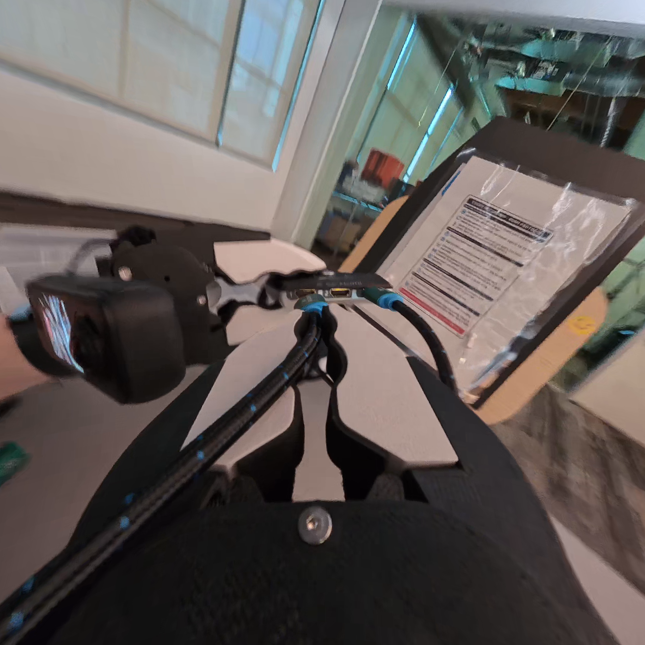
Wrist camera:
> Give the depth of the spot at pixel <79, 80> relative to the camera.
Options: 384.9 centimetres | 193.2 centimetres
193.2 centimetres
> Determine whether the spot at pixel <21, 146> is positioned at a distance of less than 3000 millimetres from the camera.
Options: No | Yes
Yes
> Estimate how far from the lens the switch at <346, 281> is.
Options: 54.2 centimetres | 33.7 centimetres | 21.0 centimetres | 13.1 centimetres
21.0 centimetres
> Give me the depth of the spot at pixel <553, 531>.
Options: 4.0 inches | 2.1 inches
2.1 inches
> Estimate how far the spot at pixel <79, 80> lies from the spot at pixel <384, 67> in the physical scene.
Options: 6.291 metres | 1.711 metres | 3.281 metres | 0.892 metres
3.281 metres
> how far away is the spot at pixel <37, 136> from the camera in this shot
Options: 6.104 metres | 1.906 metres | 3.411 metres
1.906 metres
